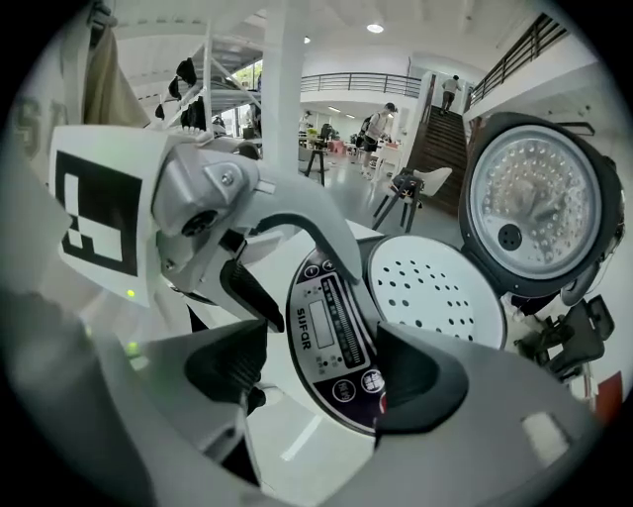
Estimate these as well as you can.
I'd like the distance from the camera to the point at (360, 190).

8 ft

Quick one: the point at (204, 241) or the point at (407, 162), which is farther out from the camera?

The point at (407, 162)

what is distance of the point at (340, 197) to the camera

7 ft

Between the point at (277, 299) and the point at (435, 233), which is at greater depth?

The point at (435, 233)

